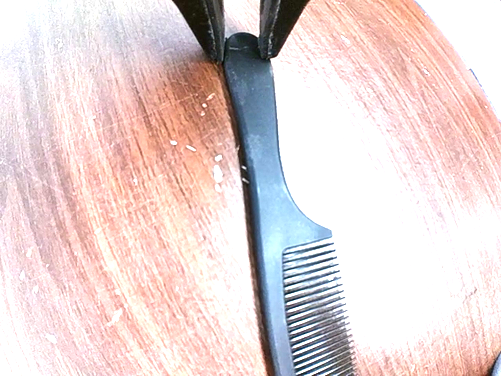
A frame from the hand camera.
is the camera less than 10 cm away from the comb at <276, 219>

yes

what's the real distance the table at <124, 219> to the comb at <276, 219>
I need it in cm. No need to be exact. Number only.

5

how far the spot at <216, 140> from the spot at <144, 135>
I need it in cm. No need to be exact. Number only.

2

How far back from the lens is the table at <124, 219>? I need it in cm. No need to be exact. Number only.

7

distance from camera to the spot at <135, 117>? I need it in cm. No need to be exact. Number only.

8

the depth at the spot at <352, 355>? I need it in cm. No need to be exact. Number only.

7

